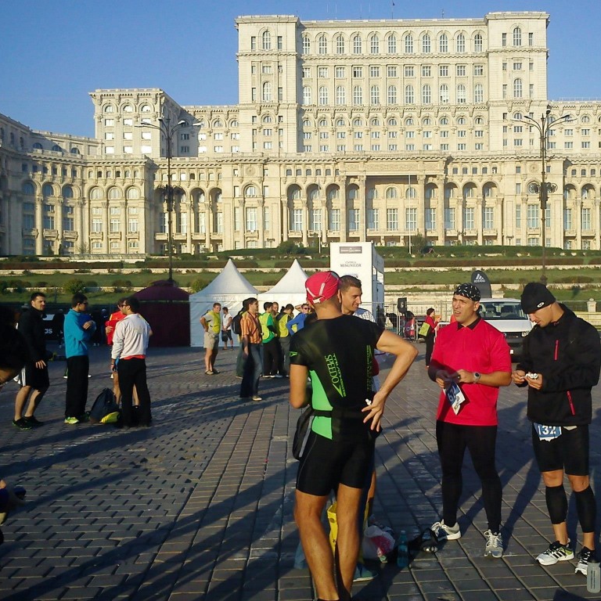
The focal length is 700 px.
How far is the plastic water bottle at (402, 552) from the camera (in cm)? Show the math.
Opposite edges: (403, 530), (401, 568)
True span ≈ 24.9 cm
Span in the image = √((403 − 401)² + (568 − 530)²) = 38 px
Distance from the camera = focal length × true span / span in the image = 700 × 24.9 / 38 = 458.7 cm
